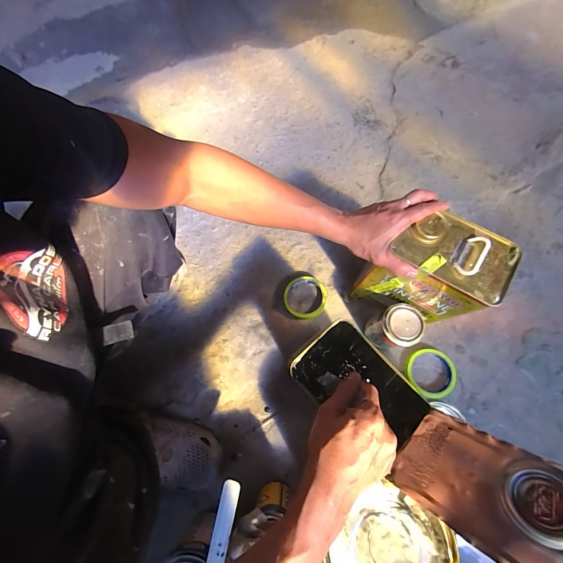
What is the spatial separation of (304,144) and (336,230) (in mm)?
563

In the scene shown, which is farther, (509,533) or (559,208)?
(559,208)

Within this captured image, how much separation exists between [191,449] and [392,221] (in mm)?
533

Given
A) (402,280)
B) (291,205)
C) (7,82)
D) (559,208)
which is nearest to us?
(7,82)

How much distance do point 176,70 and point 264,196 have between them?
1.094 metres

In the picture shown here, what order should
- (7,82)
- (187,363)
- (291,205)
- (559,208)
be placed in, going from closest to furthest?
(7,82) < (291,205) < (187,363) < (559,208)

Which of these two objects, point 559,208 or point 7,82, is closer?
point 7,82

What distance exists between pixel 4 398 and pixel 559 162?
1.146 m

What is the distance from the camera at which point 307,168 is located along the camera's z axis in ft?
2.715

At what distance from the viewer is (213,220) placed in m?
0.754

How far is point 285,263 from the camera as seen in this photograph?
0.690 meters

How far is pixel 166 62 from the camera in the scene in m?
1.123

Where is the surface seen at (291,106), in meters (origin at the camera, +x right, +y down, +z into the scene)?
(0.033, -0.586, 0.954)

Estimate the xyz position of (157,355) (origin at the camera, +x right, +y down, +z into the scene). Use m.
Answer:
(-0.273, 0.161, 0.625)

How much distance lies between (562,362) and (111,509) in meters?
0.830

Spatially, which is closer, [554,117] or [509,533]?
[509,533]

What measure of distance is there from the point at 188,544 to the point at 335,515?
1.065 ft

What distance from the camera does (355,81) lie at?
1018 millimetres

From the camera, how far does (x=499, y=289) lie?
1.298 feet

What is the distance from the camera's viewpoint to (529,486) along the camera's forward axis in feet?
0.843

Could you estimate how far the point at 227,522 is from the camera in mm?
416

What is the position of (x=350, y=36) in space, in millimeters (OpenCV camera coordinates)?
(279, -984, 1146)

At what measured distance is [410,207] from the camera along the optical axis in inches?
16.10
